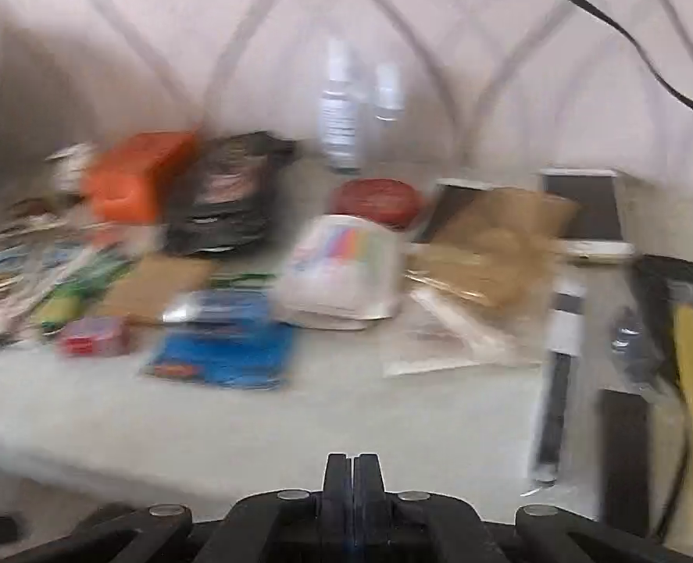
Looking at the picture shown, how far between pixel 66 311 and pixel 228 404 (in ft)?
0.54

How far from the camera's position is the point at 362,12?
1.584ft

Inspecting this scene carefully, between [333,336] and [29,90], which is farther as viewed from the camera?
[29,90]

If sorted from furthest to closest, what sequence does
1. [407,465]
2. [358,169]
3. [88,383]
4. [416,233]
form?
[358,169], [416,233], [88,383], [407,465]

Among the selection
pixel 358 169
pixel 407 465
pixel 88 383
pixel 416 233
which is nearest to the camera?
pixel 407 465

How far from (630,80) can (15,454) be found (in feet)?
1.82

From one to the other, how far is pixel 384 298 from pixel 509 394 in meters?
0.10

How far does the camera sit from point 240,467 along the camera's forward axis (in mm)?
278

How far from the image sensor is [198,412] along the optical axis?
0.31 m

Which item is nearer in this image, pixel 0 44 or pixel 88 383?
pixel 88 383

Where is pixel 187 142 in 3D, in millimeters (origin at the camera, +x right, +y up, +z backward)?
(-147, 131, -525)

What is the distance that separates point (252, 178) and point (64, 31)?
311 mm

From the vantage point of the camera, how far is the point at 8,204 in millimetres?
539

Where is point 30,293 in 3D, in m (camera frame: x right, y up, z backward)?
(-0.246, -0.005, -0.412)

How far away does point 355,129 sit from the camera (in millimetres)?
497

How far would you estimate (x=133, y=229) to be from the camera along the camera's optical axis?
0.48 m

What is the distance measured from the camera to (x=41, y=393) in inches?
13.18

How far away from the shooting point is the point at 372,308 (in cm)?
35.7

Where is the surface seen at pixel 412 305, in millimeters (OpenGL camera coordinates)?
(41, -15, -363)

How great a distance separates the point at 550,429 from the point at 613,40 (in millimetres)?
354

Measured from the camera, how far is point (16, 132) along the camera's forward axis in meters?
0.63

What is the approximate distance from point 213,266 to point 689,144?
43.2 centimetres

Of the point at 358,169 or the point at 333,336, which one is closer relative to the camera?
the point at 333,336
